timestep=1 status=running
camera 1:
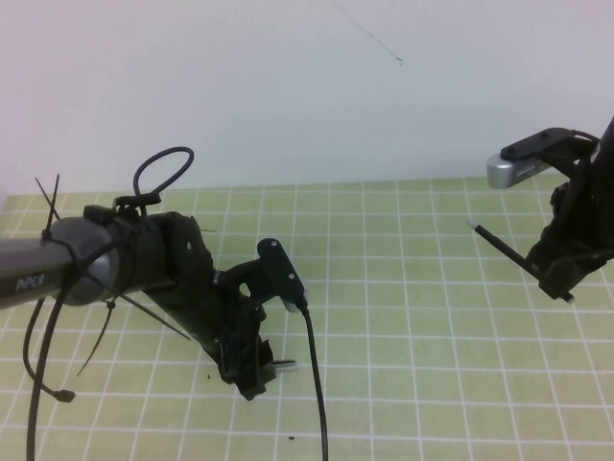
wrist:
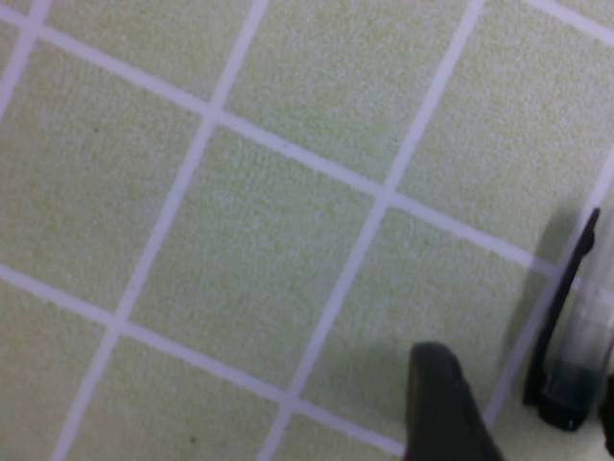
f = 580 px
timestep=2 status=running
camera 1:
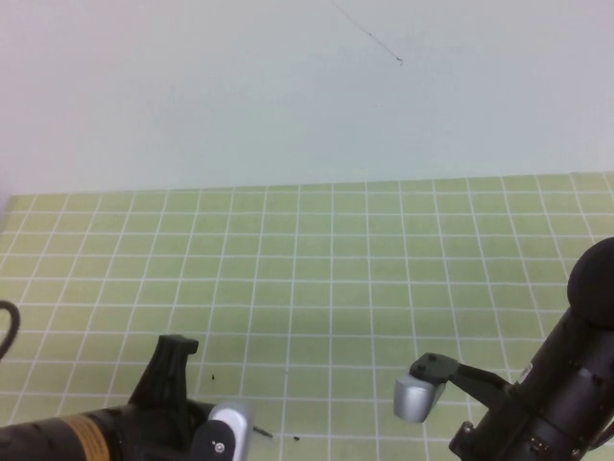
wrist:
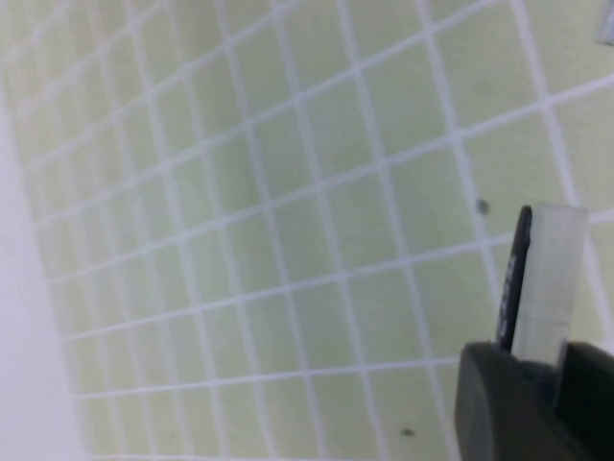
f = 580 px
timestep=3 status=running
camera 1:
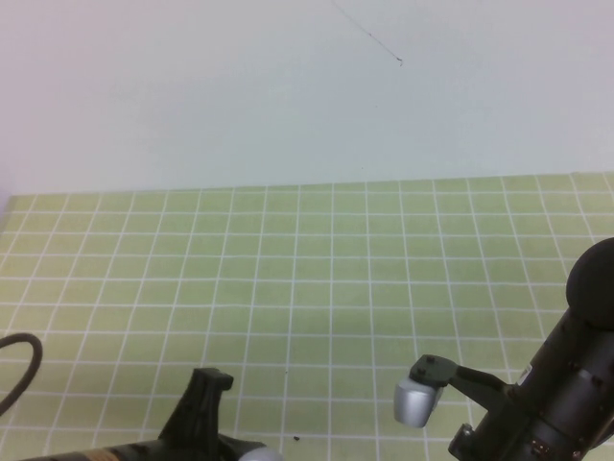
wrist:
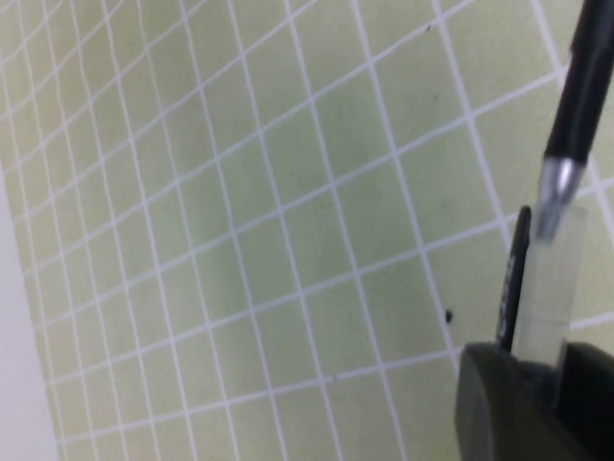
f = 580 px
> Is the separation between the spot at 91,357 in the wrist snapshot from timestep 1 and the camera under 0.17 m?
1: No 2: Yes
2
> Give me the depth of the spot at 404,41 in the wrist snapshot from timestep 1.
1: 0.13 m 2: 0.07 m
1
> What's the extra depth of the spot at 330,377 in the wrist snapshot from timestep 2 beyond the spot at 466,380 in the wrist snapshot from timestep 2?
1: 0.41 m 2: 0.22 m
2
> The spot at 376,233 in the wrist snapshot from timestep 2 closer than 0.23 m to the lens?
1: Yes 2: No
2
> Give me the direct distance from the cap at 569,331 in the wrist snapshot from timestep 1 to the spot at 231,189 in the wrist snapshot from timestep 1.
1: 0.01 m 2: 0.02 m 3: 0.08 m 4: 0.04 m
3
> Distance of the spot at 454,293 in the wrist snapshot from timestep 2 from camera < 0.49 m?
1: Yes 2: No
1
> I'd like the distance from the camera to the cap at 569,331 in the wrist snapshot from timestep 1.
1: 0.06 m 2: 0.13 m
2
